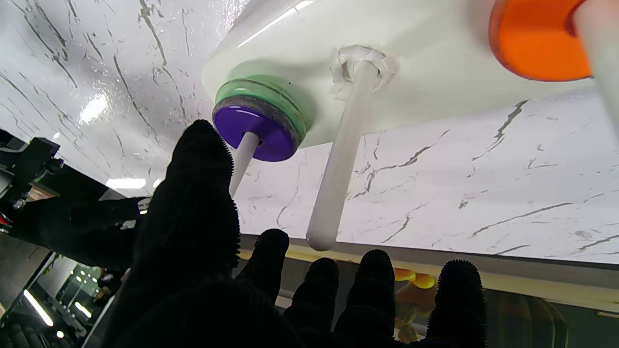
Between the spot at pixel (x=440, y=70) and the spot at pixel (x=515, y=146), the object deeper in the scene is the spot at pixel (x=515, y=146).
Between the spot at pixel (x=157, y=175) and the spot at pixel (x=108, y=36), the object deeper in the scene is the spot at pixel (x=157, y=175).
Between the spot at pixel (x=385, y=167) and the spot at pixel (x=481, y=176), the object deeper in the scene is the spot at pixel (x=385, y=167).
Relative to the camera, the spot at pixel (x=35, y=31) sits at a depth of 0.24 m.
The spot at pixel (x=108, y=36) and the spot at pixel (x=440, y=70) are 0.25 m apart.
